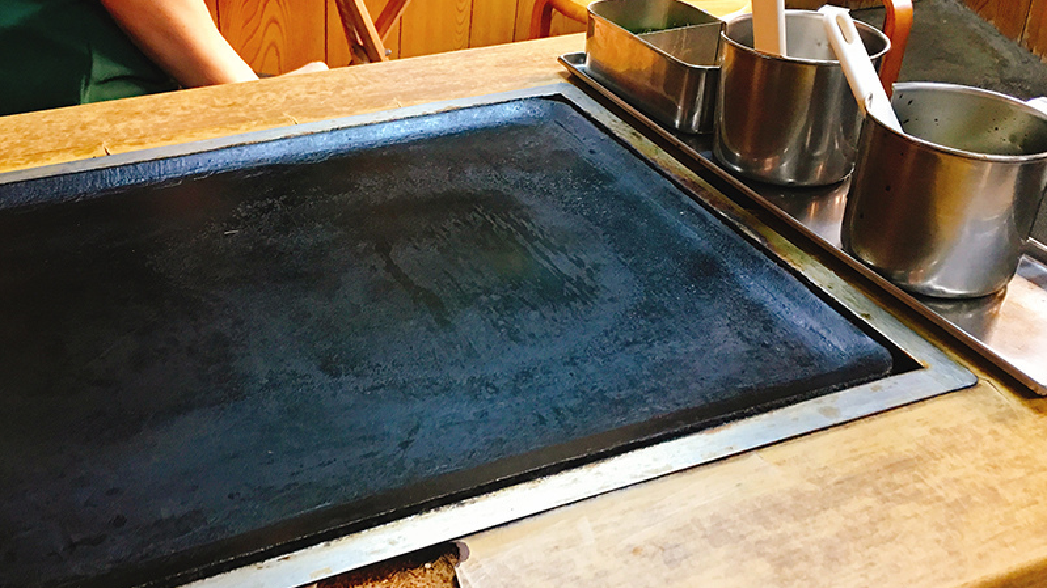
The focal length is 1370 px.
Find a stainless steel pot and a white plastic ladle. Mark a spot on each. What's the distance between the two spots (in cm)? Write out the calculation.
Stainless steel pot: at (950, 189), depth ≈ 83.6 cm
White plastic ladle: at (857, 66), depth ≈ 90.2 cm
Gap across the image ≈ 9.2 cm
Depth gap = 90.2 - 83.6 = 6.6 cm
Distance = √(gap across the image² + depth gap²) = √(9.2² + 6.6²) = 11.3 cm
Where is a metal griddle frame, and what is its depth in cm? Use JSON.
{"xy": [473, 510], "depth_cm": 72.5}
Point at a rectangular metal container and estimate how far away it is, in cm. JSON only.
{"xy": [659, 58], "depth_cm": 107.2}
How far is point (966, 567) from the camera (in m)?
0.713
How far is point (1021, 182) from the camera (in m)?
0.831
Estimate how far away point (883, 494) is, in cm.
75.2
